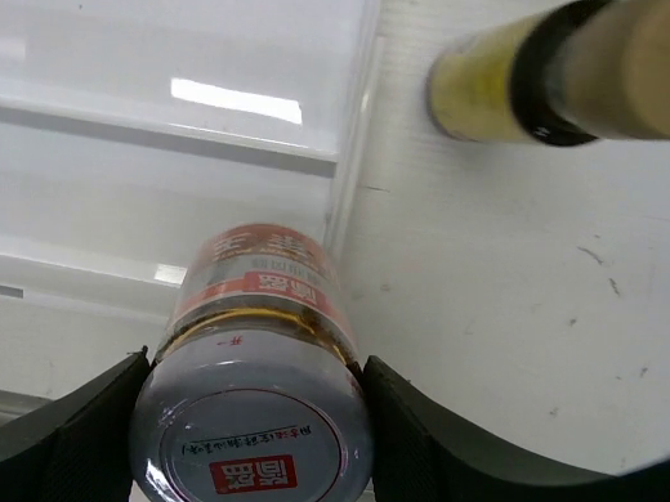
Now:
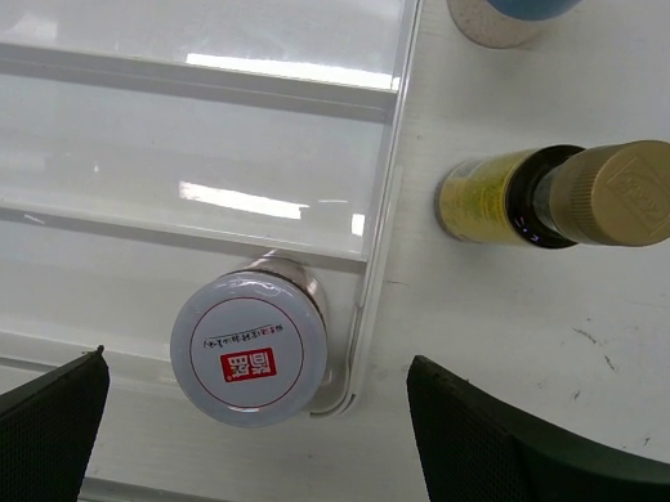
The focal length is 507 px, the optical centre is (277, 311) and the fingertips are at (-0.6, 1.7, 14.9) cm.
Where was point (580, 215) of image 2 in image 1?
[608, 97]
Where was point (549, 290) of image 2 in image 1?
[554, 201]
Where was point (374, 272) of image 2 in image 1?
[345, 176]
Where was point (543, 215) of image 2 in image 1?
[557, 102]
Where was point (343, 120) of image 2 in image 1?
out of view
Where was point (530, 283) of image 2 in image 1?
[532, 192]
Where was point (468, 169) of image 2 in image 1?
[468, 42]
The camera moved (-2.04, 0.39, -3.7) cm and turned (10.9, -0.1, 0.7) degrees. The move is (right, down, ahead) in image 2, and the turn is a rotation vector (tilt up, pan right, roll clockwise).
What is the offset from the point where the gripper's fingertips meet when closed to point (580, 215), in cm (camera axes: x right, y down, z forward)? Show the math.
In image 1: (608, 97)
Lens distortion: small
With the camera's turn undone = (608, 97) rotated by (-10.9, 0.1, -0.7) degrees = (588, 200)
Disparity in y = 200 − 215 = -15 px
Pixels from centre = 200 − 311 = -111 px
Depth = (focal length × move down − pixels from centre × move ahead) ÷ disparity = (507 × 0.39 − (-111) × (-3.7)) ÷ (-15) = (197.73 − 410.7) ÷ (-15) = -212.97 ÷ (-15) = 14.2 cm
Right of the camera = (x − centre x) × depth ÷ focal length = (580 − 277) × 14.2 ÷ 507 = 8.5 cm
Down from the camera = (y − centre y) × depth ÷ focal length = (215 − 311) × 14.2 ÷ 507 = -2.7 cm
Offset = (right, down, depth) − fingertips = (8.5, -2.7, 14.2) − (-0.6, 1.7, 14.9) = (9.1, -4.4, -0.7) cm
Would the fingertips close on that exact spot? no
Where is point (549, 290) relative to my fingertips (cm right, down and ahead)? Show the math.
In image 1: (554, 201)
Lens distortion: small
With the camera's turn undone = (554, 201) rotated by (-10.9, 0.1, -0.7) degrees = (548, 296)
Disparity in y = 296 − 290 = 6 px, too small to triangulate
Depth by eye ≈ 28.4 cm
Right of the camera ≈ 15.4 cm
Down from the camera ≈ -1.2 cm
Offset = (right, down, depth) − fingertips = (15.4, -1.2, 28.4) − (-0.6, 1.7, 14.9) = (16.0, -2.9, 13.5) cm
Would the fingertips close on that exact spot? no
